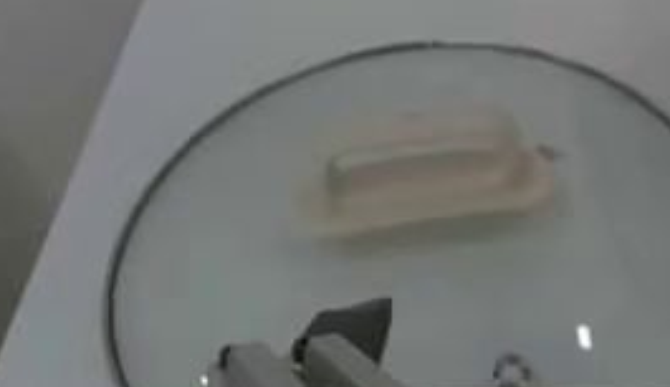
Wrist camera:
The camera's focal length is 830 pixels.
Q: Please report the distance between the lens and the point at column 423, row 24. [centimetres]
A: 49.7
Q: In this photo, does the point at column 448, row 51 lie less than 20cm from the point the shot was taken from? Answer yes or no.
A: No
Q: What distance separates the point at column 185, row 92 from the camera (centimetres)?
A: 48.9
